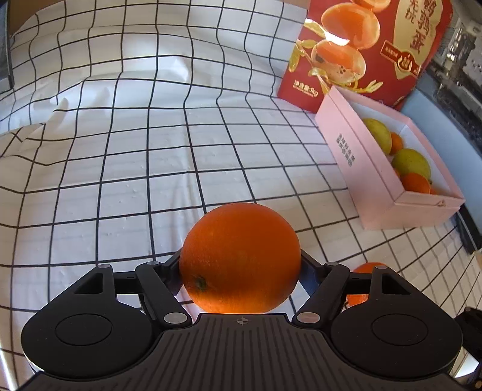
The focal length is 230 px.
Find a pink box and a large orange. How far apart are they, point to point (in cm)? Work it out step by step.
Pink box: at (382, 201), depth ≈ 19.4 cm
Large orange: at (240, 262), depth ≈ 10.5 cm
Offset across the image ≈ 14.5 cm
Depth offset = 19.4 − 10.5 = 8.9 cm
Total distance = √(offset across the image² + depth offset²) = √(14.5² + 8.9²) = 17.0 cm
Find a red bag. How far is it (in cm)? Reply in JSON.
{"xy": [372, 48], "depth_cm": 23.4}
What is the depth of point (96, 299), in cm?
6.2
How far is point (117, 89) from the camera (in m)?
0.22
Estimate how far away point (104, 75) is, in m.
0.21
